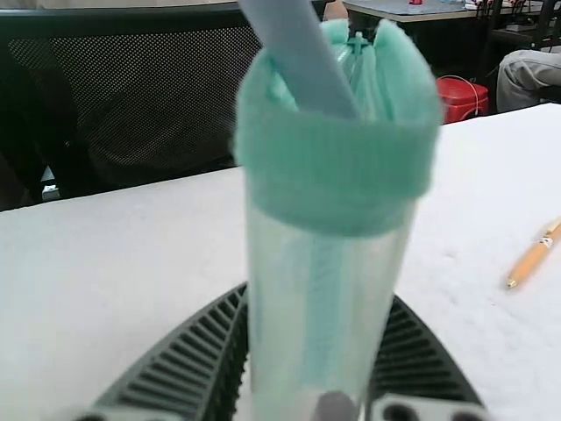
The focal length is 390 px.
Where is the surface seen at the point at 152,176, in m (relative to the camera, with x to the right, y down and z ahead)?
(-0.211, -0.056, 0.644)

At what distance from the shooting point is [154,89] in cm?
56.5

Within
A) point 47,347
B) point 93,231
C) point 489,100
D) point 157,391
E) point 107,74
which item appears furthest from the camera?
point 489,100

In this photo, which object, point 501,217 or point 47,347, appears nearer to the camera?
point 47,347

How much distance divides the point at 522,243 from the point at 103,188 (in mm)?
576

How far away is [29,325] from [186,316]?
0.386ft

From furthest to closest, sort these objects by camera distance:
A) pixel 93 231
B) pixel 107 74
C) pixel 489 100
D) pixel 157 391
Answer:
pixel 489 100 > pixel 107 74 > pixel 93 231 > pixel 157 391

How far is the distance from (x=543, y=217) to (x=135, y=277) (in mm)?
397

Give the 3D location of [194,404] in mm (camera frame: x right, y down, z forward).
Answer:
(-17, 39, 79)

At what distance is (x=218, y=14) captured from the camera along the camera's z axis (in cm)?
52.1

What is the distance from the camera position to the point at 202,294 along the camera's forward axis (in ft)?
1.06

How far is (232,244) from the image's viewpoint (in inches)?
14.77

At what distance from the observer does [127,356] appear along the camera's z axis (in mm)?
276

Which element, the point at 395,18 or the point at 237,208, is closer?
the point at 237,208

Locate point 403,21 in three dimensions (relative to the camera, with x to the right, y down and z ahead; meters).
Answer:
(0.532, -0.828, 1.739)

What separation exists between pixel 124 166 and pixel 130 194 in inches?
7.38

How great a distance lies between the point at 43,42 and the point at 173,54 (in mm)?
153

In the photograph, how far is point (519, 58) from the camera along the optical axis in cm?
145.1

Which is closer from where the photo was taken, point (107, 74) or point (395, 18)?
point (107, 74)

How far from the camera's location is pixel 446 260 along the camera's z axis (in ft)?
1.14

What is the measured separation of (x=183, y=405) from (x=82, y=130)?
22.98 inches

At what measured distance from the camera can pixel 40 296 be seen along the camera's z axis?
0.33 meters

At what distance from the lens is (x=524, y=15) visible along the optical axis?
177.3cm
